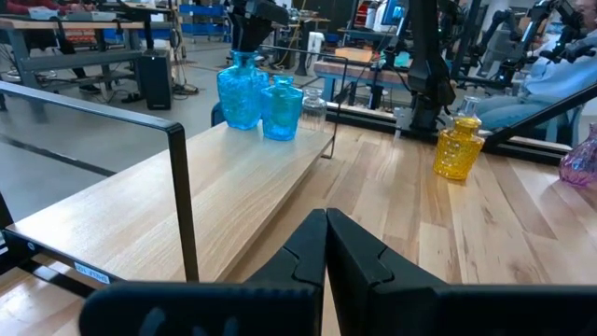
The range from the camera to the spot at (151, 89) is 335.0cm.
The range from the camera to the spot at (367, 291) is 6.1cm.
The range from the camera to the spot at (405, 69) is 175.5cm.
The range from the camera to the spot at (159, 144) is 252.7cm.
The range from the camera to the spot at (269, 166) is 41.5cm.
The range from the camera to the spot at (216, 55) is 582.2cm.
